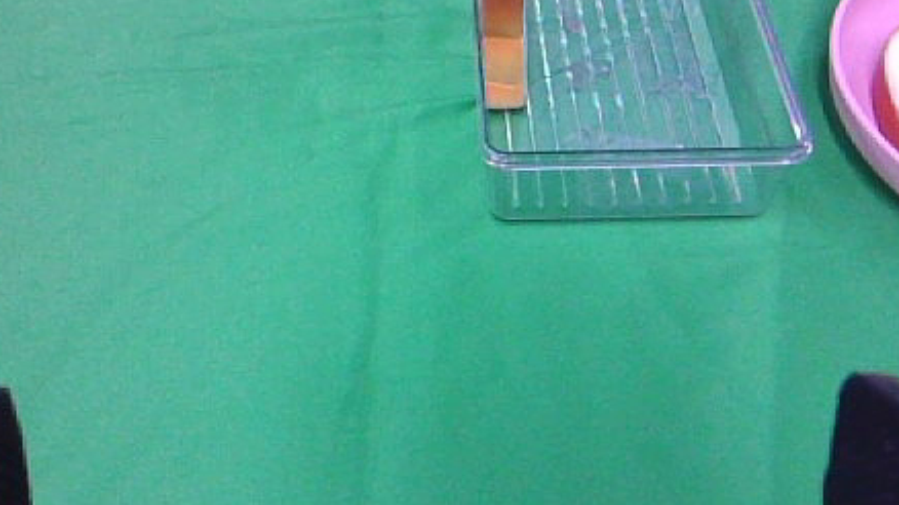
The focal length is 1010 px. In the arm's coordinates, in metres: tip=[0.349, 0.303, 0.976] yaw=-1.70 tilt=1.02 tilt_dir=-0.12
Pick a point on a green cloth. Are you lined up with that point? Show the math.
Green cloth: at (384, 454)
Spot straight below the gripper: below the image
Offset right in the image ≈ -0.012 m
Offset up in the image ≈ 0.102 m
Image right, in the arm's axes = (cos(yaw), sin(yaw)) = (cos(-1.70), sin(-1.70)) = (-0.129, -0.992)
Image up, in the arm's axes = (-sin(yaw), cos(yaw)) = (0.992, -0.129)
Move = offset right · image right + offset up · image up = -0.012 · (-0.129, -0.992) + 0.102 · (0.992, -0.129) = (0.103, -0.001) m
Goal = tip + move = (0.349, 0.303) + (0.103, -0.001) = (0.452, 0.302) m
Distance to move = √(0.103² + (-0.001)²) = 0.103 m
Lined up (within 0.02 m)? 0.103 ≥ 0.02, so no
